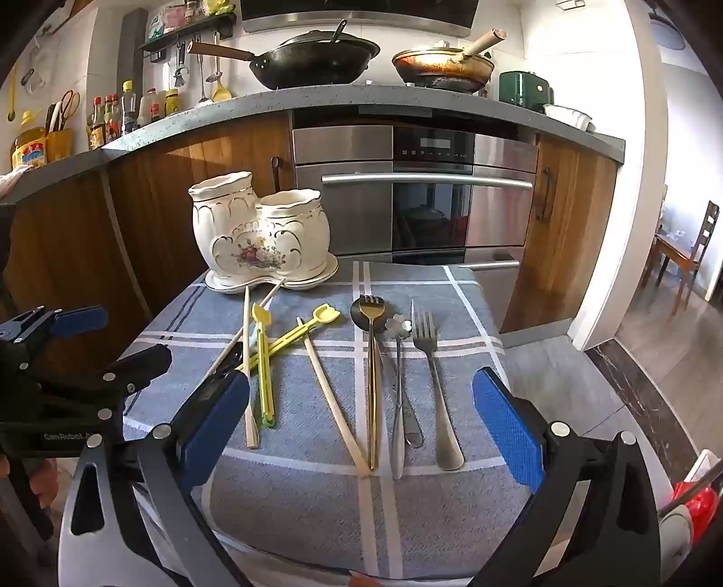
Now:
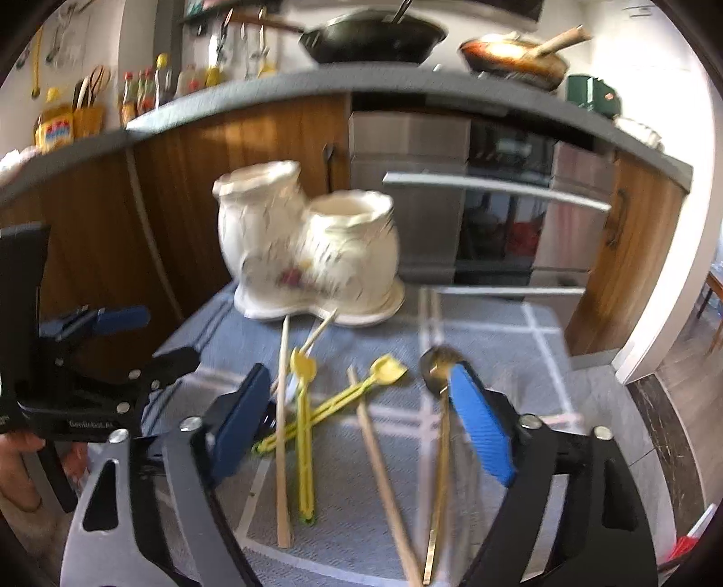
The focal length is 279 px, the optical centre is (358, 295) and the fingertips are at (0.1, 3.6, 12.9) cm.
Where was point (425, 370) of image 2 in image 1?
[355, 312]
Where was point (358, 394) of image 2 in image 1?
[303, 331]
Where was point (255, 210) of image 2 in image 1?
[221, 205]
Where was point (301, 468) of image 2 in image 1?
[262, 383]
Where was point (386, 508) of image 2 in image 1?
[330, 408]
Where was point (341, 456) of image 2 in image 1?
[293, 376]
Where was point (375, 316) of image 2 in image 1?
[315, 279]
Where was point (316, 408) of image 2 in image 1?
[272, 343]
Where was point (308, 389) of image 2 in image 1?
[266, 331]
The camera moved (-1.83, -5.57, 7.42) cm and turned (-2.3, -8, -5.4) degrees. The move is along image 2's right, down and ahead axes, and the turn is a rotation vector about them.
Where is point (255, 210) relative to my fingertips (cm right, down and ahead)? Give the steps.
In image 1: (221, 205)
Lens distortion: too large to triangulate
Depth ≈ 21.2 cm
Right of the camera ≈ -8.6 cm
Down from the camera ≈ -7.1 cm
Offset = (right, down, depth) - fingertips = (-8.6, -7.1, 21.2) - (0.1, 3.6, 12.9) = (-8.7, -10.7, 8.3) cm
Between the fingers? no
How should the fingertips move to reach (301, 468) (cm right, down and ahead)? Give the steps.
In image 1: (262, 383)
Lens distortion: too large to triangulate
Depth ≈ 15.5 cm
Right of the camera ≈ -3.8 cm
Down from the camera ≈ 11.4 cm
Offset = (right, down, depth) - fingertips = (-3.8, 11.4, 15.5) - (0.1, 3.6, 12.9) = (-3.9, 7.8, 2.6) cm
Between the fingers? no
